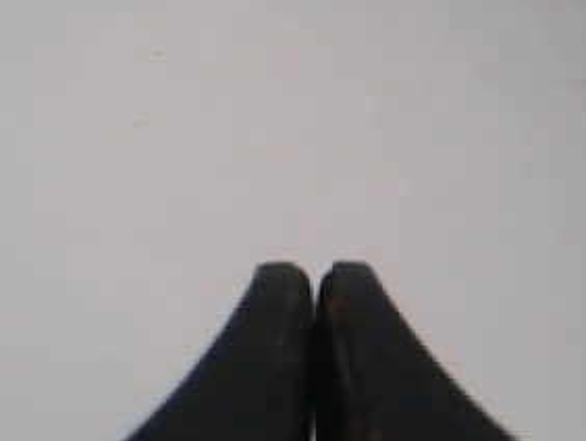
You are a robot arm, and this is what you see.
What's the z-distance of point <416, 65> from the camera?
I'd estimate 0.476 meters.

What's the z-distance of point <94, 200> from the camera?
I'd estimate 0.387 meters.

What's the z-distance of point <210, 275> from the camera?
I'd estimate 0.357 meters.

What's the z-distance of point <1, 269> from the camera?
I'd estimate 0.356 meters.

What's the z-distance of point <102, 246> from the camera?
I'd estimate 0.367 meters.

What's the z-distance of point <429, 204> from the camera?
I'd estimate 0.393 meters.

